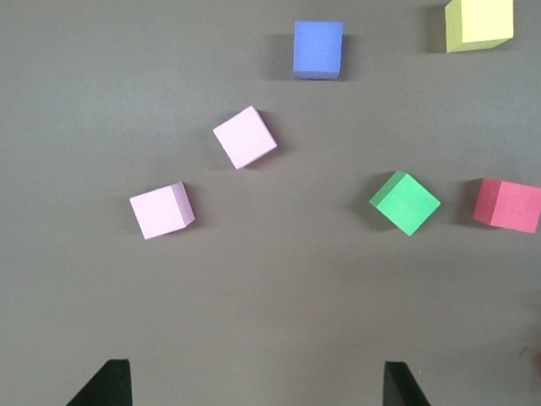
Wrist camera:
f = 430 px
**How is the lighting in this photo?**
The lighting is soft and fairly even, with gentle shadows beside the objects.

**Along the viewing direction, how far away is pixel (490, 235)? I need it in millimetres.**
Approximately 622 millimeters

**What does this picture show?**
Several coloured blocks are scattered on a plain grey surface, with two dark gripper fingers at the bottom edge.

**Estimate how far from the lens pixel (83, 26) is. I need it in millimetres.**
Approximately 622 millimeters

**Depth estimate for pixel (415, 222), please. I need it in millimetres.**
Approximately 567 millimeters

